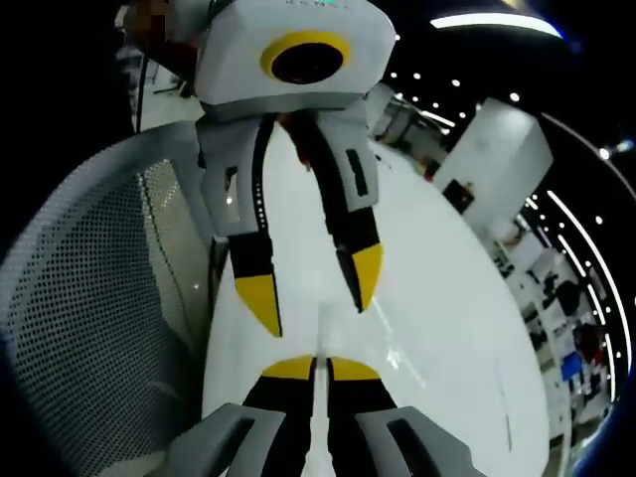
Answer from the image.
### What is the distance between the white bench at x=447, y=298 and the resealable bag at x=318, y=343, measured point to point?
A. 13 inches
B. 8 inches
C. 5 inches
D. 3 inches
A. 13 inches

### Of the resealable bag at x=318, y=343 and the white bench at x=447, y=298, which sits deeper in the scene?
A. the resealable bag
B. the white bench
B. the white bench

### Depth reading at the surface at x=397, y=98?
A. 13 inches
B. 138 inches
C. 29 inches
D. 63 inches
B. 138 inches

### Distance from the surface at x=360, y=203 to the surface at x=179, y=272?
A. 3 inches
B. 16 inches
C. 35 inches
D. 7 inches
D. 7 inches

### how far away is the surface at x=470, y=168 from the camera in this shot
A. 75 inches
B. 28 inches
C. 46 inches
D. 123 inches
A. 75 inches

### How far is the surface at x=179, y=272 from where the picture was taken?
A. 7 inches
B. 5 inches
A. 7 inches

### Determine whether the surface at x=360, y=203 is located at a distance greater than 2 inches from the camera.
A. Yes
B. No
A. Yes

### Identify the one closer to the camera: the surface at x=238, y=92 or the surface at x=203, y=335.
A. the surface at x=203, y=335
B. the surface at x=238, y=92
B. the surface at x=238, y=92

